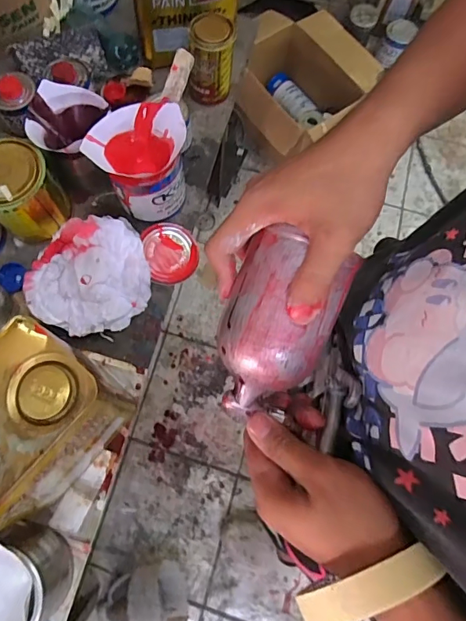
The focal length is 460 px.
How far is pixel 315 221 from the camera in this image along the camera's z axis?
0.275 m

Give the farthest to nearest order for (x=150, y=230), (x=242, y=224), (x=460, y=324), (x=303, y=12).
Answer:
1. (x=303, y=12)
2. (x=150, y=230)
3. (x=242, y=224)
4. (x=460, y=324)

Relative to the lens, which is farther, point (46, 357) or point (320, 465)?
point (46, 357)

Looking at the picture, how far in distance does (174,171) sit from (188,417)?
2.867ft

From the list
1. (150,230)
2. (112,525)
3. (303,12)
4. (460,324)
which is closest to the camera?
(460,324)

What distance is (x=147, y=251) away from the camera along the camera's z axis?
0.668 metres

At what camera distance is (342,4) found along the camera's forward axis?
1613 millimetres

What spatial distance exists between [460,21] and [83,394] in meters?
0.390

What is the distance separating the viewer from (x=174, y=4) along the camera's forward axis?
2.030 ft

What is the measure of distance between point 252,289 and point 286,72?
4.584ft

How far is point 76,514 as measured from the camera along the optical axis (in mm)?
591

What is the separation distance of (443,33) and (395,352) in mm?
215

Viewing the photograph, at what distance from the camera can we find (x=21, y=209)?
569mm

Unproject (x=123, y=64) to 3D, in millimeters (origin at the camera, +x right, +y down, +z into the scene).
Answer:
(-195, -439, 746)

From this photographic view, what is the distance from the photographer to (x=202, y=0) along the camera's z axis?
0.627m

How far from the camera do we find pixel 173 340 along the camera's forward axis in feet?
4.461

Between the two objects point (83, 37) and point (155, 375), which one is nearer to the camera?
point (83, 37)

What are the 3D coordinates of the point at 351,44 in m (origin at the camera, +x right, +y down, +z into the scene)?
(0.368, -0.826, 1.348)

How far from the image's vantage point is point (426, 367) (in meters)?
0.277

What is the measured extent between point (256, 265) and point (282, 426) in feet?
0.366

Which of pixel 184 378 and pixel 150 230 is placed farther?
pixel 184 378

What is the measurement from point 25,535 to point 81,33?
28.76 inches

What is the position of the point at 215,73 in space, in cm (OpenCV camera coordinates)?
(-2.8, -37.1, 66.8)
